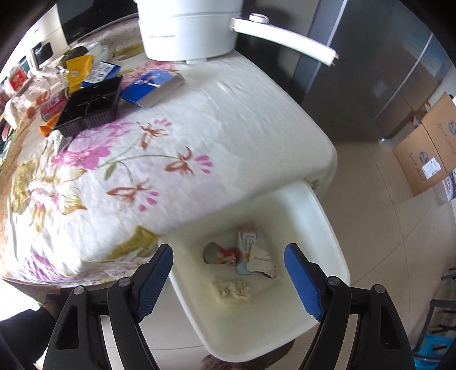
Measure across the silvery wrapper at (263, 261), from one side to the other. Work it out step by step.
True size ~ 5.7 cm
Opposite edges: (260, 273), (267, 251)
Size in pixels = sqrt((267 - 260)**2 + (273 - 251)**2) = 23 px
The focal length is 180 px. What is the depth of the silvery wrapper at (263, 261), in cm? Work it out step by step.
Distance from the camera = focal length * true size / size in pixels = 180 * 5.7 / 23 = 44.6 cm
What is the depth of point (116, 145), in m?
0.187
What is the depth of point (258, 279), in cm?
40.7
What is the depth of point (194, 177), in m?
0.178
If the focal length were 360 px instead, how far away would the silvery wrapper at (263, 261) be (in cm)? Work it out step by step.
Distance from the camera = focal length * true size / size in pixels = 360 * 5.7 / 23 = 89.2 cm
